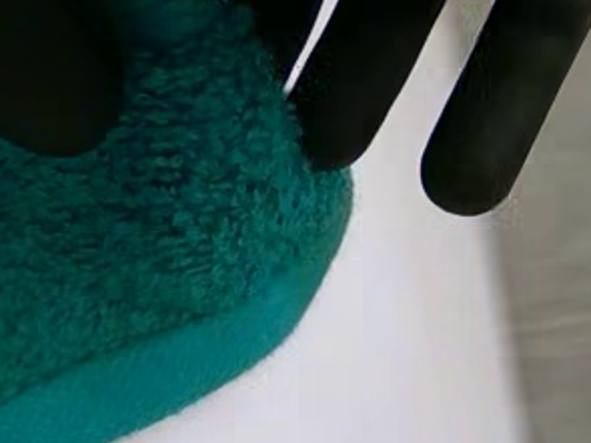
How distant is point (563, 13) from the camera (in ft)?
0.404

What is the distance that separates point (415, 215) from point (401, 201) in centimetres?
1.5

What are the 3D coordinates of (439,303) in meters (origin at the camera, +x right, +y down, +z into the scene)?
(0.072, 0.041, 0.408)

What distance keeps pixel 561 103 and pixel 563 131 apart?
0.078ft

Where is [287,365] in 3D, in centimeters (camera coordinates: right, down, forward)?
(-0.3, 4.8, 26.9)

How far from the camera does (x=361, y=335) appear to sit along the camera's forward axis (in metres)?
0.323

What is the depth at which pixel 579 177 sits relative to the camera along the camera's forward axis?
0.584 meters

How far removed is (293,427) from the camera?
26.2cm

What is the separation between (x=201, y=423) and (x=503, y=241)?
367mm

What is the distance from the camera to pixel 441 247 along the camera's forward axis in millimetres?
435

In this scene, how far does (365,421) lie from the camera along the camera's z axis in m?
0.306

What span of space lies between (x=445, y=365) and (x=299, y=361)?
0.454 feet

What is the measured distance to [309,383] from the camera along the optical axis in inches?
10.97

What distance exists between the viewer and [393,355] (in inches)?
13.58

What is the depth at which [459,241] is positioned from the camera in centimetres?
46.5

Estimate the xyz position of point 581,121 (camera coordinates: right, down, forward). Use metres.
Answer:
(0.209, -0.074, 0.597)
